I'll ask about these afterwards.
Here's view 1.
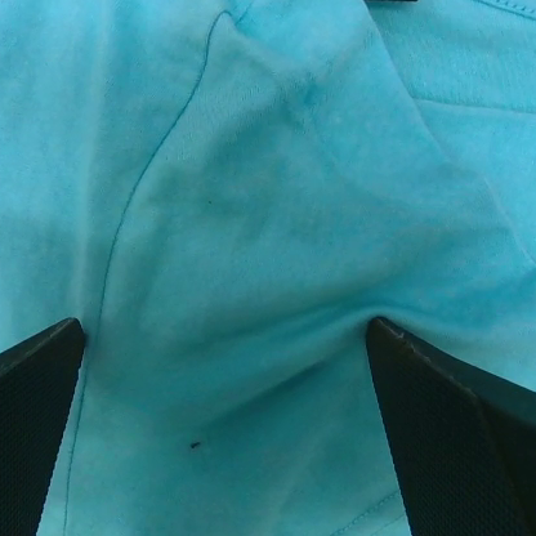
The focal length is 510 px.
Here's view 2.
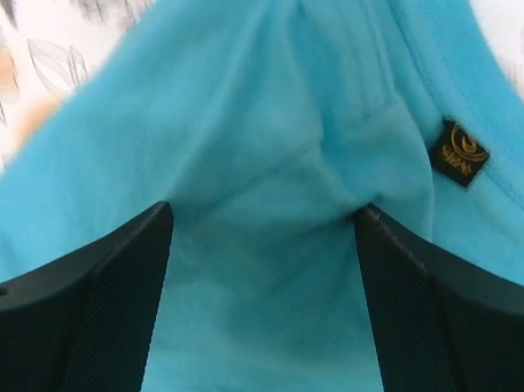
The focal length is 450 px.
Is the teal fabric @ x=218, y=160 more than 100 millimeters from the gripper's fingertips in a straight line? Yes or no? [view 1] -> no
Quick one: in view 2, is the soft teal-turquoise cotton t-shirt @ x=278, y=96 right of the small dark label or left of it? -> left
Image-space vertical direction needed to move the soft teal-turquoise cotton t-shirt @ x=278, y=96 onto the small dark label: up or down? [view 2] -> down
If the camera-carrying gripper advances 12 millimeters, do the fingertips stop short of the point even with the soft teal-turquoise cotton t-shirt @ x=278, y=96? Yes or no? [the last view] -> yes
